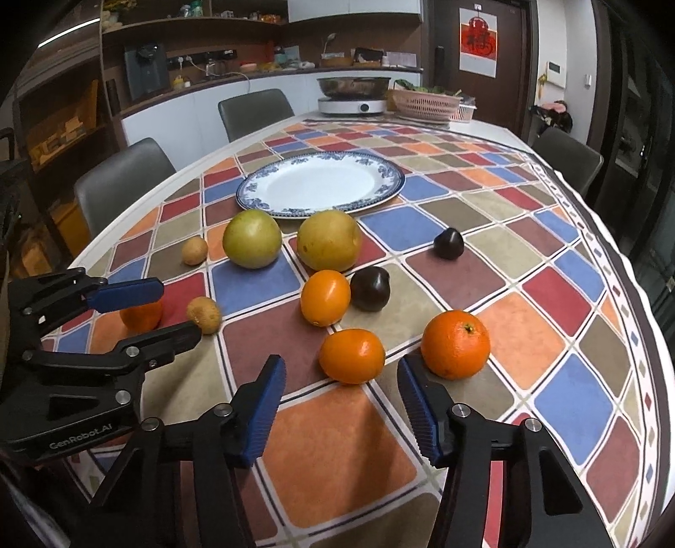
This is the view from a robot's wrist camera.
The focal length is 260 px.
<question>Point (258,430) is it farther from camera than point (551,363)?
A) Yes
B) No</question>
<answer>B</answer>
<question>nearer the camera? point (535,285) or point (152,381)
A) point (152,381)
B) point (535,285)</question>
<answer>A</answer>
<question>What is the distance between the camera and point (222,154)?
A) 505 millimeters
B) 1106 millimeters</question>
<answer>A</answer>
<question>I want to know how far point (558,269) is from the camera.
A) 417 millimeters
B) 200 millimeters
C) 138 millimeters
D) 288 millimeters</question>
<answer>B</answer>
<question>Please give distance of point (258,430) from point (152,381).
A) 63 millimeters
B) 125 millimeters</question>
<answer>B</answer>
<question>In the actual world, point (551,363) is how far from point (222,154)?
A) 677 millimeters
B) 430 millimeters</question>
<answer>A</answer>
<question>From the camera's point of view, is point (393,308) more than 270 millimeters away?
A) Yes
B) No</question>
<answer>B</answer>
<question>How far is point (393,308) from point (558,269)?
A) 122 millimeters
B) 77 millimeters
C) 194 millimeters</question>
<answer>C</answer>
